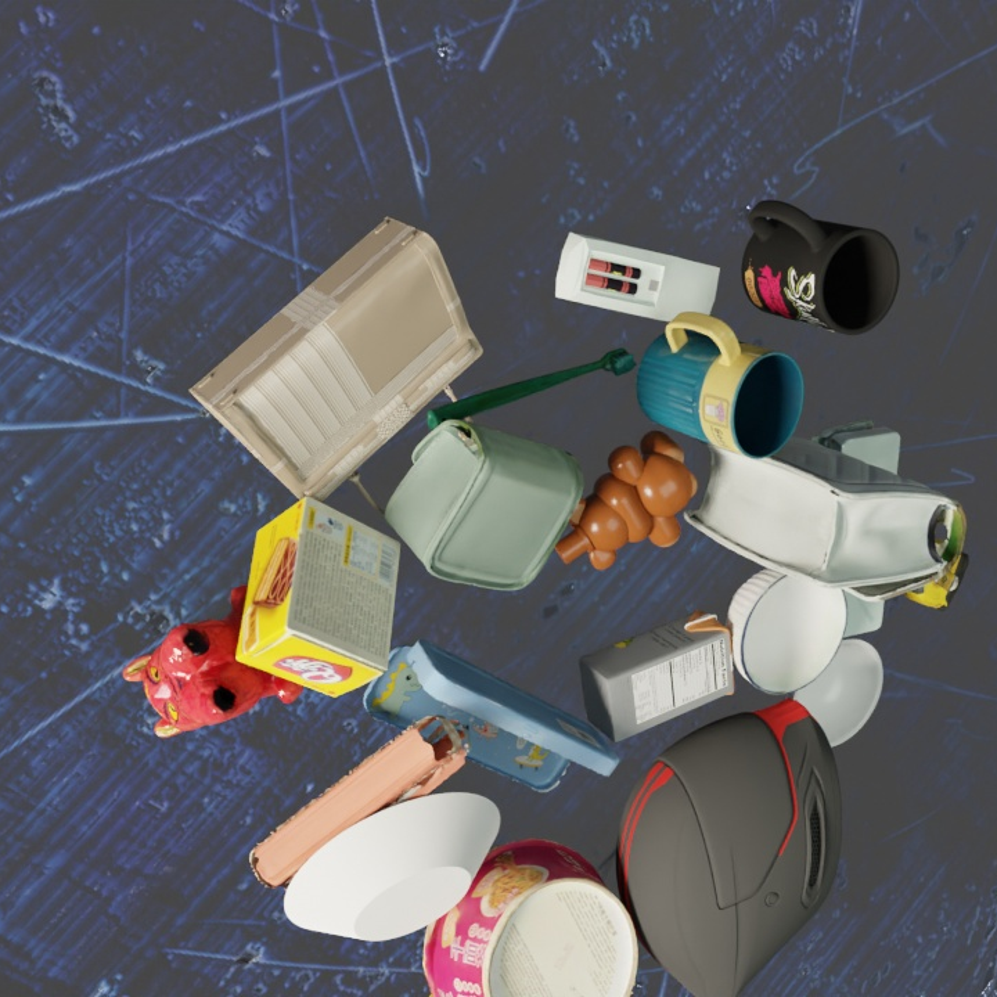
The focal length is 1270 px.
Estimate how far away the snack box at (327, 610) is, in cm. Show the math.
Opposite edges: (317, 500), (317, 692)
Physical size ≈ 13.0 cm
Apparent size = 692 - 500 = 192 px
Distance from the camera = focal length · physical size / apparent size = 1270 · 13.0 / 192 = 86.0 cm
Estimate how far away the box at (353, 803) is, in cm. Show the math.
Opposite edges: (258, 880), (459, 731)
Physical size ≈ 18.5 cm
Apparent size = √((459 - 258)² + (880 - 731)²) = 250 px
Distance from the camera = focal length · physical size / apparent size = 1270 · 18.5 / 250 = 94.0 cm
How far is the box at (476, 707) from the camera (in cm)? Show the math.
Opposite edges: (384, 672), (610, 775)
Physical size ≈ 19.4 cm
Apparent size = √((610 - 384)² + (775 - 672)²) = 248 px
Distance from the camera = focal length · physical size / apparent size = 1270 · 19.4 / 248 = 99.3 cm
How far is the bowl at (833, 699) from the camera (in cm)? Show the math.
Opposite edges: (879, 654), (816, 723)
Physical size ≈ 8.8 cm
Apparent size = √((879 - 816)² + (723 - 654)²) = 93 px
Distance from the camera = focal length · physical size / apparent size = 1270 · 8.8 / 93 = 120.2 cm
